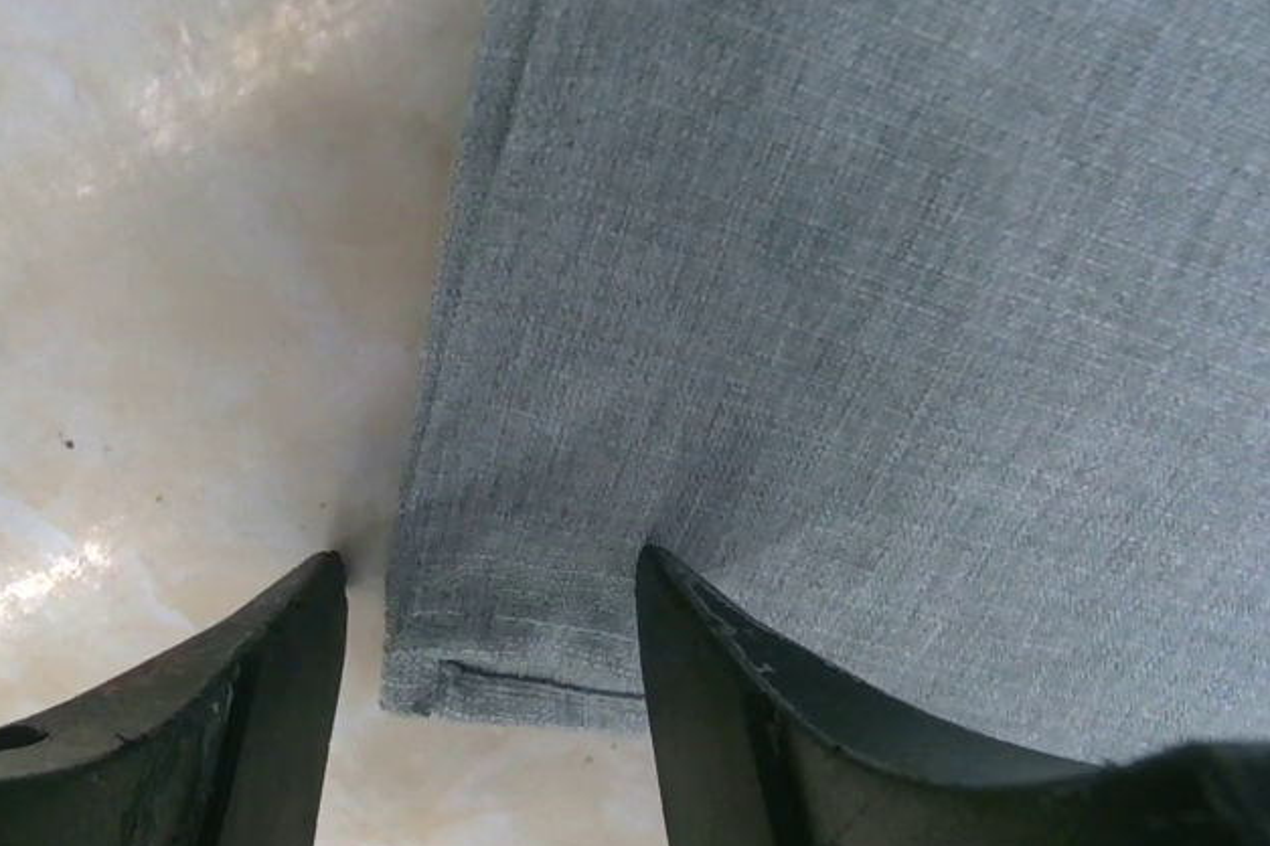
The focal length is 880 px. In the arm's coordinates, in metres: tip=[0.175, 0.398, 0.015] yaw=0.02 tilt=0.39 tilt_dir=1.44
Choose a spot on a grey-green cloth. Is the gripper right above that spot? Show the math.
Grey-green cloth: pixel (902, 318)
Where the gripper would land: (489, 560)
Offset right in the picture ≈ 0.062 m
Offset up in the picture ≈ 0.043 m
Picture right, in the arm's axes = (cos(yaw), sin(yaw)) = (cos(0.02), sin(0.02)) = (1.000, 0.020)
Picture up, in the arm's axes = (-sin(yaw), cos(yaw)) = (-0.020, 1.000)
Move = offset right · picture right + offset up · picture up = 0.062 · (1.000, 0.020) + 0.043 · (-0.020, 1.000) = (0.061, 0.044) m
New position = tip + move = (0.175, 0.398) + (0.061, 0.044) = (0.236, 0.442) m
Length of the move = √(0.061² + 0.044²) = 0.075 m
Lined up (within 0.02 m)? 0.075 ≥ 0.02, so no
